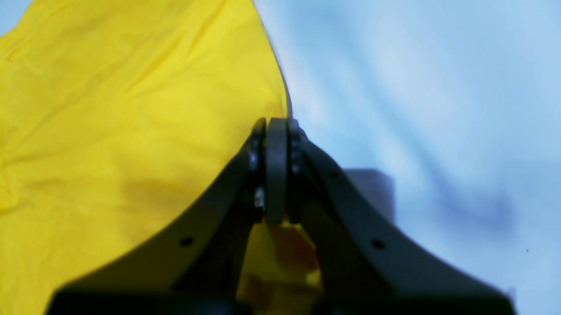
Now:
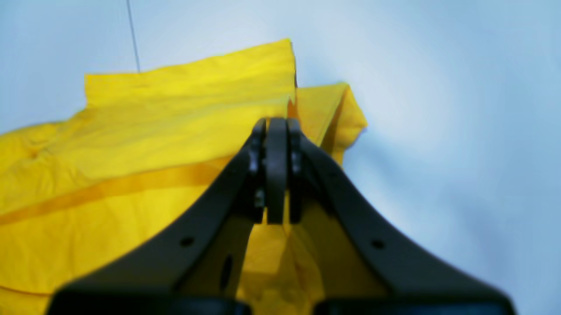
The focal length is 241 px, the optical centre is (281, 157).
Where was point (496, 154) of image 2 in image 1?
out of view
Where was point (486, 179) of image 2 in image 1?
out of view
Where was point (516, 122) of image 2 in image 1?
out of view
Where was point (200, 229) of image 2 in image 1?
on the gripper
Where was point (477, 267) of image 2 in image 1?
out of view
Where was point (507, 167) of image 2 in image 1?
out of view
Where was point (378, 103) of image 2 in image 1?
out of view
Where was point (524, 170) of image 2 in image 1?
out of view
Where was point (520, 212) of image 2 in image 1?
out of view
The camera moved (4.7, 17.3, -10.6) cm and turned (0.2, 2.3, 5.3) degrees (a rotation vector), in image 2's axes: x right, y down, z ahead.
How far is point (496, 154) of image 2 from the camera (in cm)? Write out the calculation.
Same point in image 1: out of view, so can't triangulate
Depth by eye ≈ 21.9 cm
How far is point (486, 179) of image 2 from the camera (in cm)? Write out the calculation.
Same point in image 1: out of view, so can't triangulate
Depth by eye ≈ 21.9 cm
